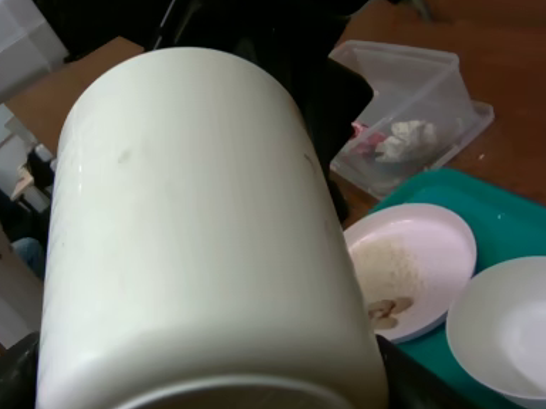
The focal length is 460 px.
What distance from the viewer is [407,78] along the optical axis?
29.54 inches

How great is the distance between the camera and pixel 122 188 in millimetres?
76

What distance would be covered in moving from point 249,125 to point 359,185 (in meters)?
0.618

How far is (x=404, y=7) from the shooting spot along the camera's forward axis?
1.050 m

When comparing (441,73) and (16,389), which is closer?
(16,389)

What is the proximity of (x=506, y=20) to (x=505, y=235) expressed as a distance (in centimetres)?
46.4

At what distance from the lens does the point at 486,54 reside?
0.768m

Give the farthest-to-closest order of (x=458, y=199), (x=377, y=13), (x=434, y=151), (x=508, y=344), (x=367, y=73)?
(x=377, y=13)
(x=367, y=73)
(x=434, y=151)
(x=458, y=199)
(x=508, y=344)

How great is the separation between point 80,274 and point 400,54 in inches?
28.43

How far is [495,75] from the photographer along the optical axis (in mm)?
714

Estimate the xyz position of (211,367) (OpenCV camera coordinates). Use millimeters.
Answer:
(-8, 21, 61)

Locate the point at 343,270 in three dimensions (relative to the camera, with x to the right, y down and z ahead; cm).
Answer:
(1.1, 1.1, 8.0)

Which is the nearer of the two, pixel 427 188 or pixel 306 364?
pixel 306 364

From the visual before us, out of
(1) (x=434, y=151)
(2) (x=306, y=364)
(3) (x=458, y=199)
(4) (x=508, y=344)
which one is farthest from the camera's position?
(1) (x=434, y=151)

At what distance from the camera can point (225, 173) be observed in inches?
3.11

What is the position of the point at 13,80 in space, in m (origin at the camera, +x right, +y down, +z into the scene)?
(-0.156, -0.075, 0.255)

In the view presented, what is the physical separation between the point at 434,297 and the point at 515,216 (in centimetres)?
12.1

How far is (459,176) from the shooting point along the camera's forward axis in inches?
22.72

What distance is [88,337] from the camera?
0.062 meters

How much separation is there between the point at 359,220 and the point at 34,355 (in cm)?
54.5

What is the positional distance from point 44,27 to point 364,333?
0.797 feet

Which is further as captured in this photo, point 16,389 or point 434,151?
point 434,151

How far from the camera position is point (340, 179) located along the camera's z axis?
741mm
